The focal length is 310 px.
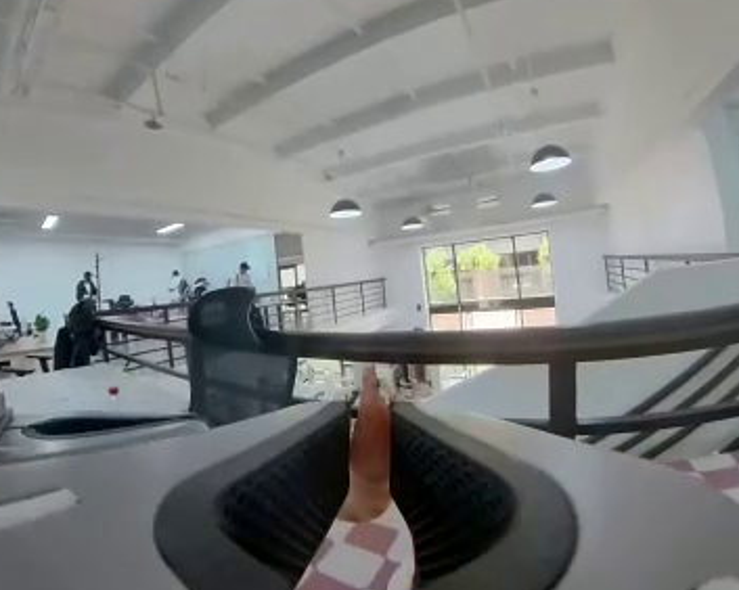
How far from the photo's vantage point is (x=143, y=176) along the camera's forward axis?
11.200 ft

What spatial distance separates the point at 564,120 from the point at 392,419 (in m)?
5.735

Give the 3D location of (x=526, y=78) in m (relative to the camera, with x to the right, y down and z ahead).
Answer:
(2.063, -2.733, 3.229)

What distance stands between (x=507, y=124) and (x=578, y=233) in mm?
2241

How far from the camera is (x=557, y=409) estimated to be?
625 millimetres

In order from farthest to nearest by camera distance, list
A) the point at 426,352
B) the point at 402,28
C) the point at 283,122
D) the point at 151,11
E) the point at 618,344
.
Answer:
1. the point at 283,122
2. the point at 402,28
3. the point at 151,11
4. the point at 426,352
5. the point at 618,344

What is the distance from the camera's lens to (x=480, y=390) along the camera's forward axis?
2.124 metres

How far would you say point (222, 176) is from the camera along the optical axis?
4349mm

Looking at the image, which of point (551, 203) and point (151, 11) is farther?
point (551, 203)

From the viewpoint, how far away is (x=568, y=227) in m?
4.857

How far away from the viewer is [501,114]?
4.301 metres

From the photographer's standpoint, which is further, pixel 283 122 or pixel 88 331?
pixel 283 122

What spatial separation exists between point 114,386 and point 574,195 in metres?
6.288

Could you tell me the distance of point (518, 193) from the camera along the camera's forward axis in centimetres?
514.7

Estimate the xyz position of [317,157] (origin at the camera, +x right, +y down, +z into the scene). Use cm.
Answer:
(-95.2, -243.8, 525.8)

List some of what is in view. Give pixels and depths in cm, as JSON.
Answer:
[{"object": "small orange-pink shrimp", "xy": [367, 440], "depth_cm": 10.6}]

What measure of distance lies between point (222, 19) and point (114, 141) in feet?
7.151

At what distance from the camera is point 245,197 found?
4.676 metres
